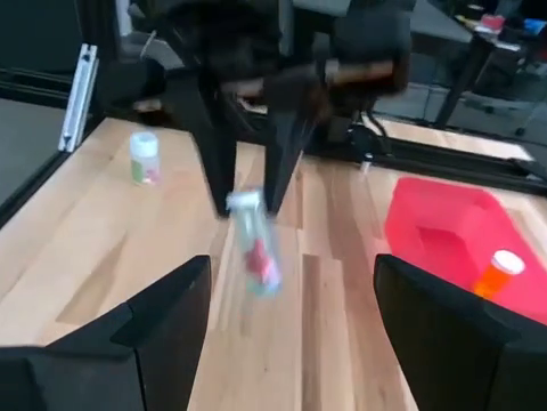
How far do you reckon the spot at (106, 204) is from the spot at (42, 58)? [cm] 244.5cm.
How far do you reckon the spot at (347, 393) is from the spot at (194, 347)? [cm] 25.7cm.
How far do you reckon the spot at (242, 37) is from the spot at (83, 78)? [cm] 38.3cm.
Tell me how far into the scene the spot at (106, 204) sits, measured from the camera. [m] 0.420m.
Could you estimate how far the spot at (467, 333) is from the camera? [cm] 6.6cm.
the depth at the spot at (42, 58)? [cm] 229.1cm.
